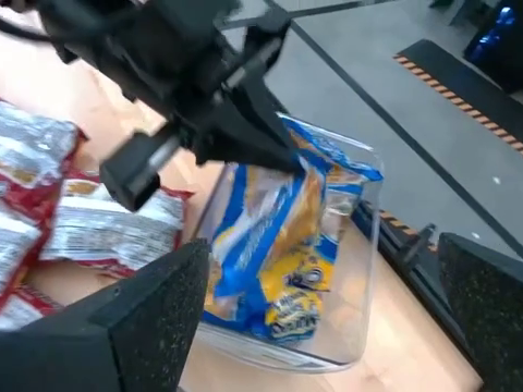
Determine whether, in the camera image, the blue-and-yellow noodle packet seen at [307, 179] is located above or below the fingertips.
above

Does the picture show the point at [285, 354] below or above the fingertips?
below

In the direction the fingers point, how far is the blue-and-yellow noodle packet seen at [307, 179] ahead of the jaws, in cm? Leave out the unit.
14.1

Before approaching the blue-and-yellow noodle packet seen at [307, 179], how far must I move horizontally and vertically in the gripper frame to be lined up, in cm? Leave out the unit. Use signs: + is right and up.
[0.1, -2.1]

